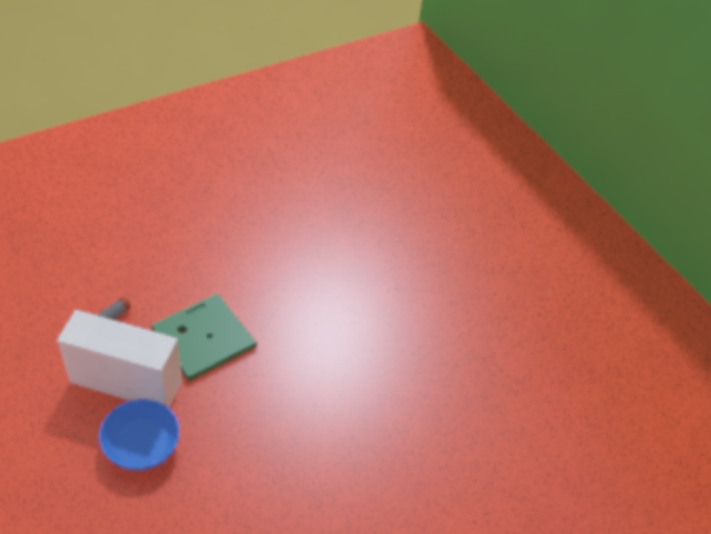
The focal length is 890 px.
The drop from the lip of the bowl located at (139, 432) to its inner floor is 1.9 cm.
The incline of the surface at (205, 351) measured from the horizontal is 1°.
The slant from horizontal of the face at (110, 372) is 90°.
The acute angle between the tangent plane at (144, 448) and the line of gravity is 90°.
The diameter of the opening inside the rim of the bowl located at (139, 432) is 8.3 cm.
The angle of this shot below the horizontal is 48°.
